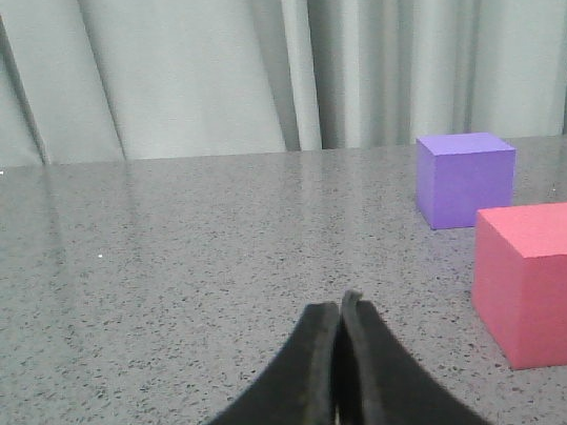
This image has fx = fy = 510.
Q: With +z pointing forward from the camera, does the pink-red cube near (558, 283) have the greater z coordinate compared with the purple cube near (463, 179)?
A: No.
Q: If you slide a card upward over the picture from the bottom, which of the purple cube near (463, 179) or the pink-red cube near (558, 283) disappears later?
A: The purple cube.
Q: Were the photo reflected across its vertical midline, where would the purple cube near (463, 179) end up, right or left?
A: Left.
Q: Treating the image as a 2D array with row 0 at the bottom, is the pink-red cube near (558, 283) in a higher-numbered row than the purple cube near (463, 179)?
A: No.
